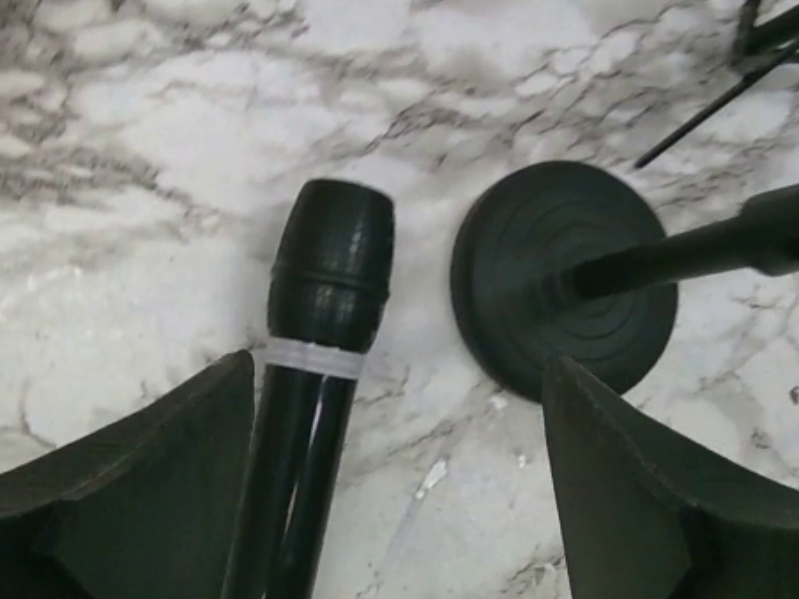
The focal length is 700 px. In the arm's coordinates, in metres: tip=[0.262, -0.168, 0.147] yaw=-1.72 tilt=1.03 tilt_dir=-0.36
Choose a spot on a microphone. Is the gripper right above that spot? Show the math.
Microphone: at (313, 382)
Where the gripper would land: (314, 369)
Offset right in the image ≈ 0.001 m
Offset up in the image ≈ -0.005 m
Image right, in the arm's axes = (cos(yaw), sin(yaw)) = (cos(-1.72), sin(-1.72)) = (-0.149, -0.989)
Image up, in the arm's axes = (-sin(yaw), cos(yaw)) = (0.989, -0.149)
Move = offset right × image right + offset up × image up = 0.001 × (-0.149, -0.989) + (-0.005) × (0.989, -0.149) = (-0.005, 0.000) m
Goal = tip + move = (0.262, -0.168) + (-0.005, 0.000) = (0.257, -0.168) m
Length of the move = √((-0.005)² + 0.000²) = 0.005 m
Lined up (within 0.02 m)? 0.005 < 0.02, so yes
